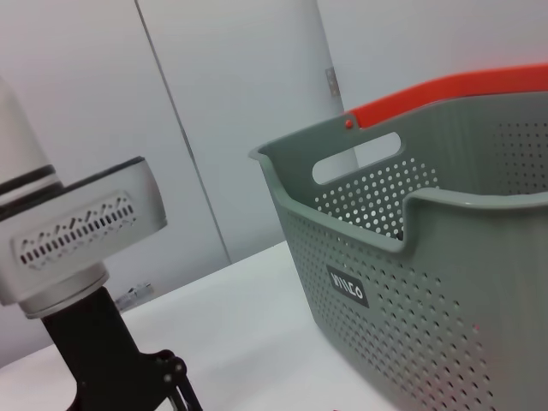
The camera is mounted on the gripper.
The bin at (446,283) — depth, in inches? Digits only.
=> 10
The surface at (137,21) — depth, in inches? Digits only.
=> 28
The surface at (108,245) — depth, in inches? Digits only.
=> 12
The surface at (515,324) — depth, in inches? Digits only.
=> 9
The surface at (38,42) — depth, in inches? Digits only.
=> 26
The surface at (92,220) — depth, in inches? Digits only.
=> 12
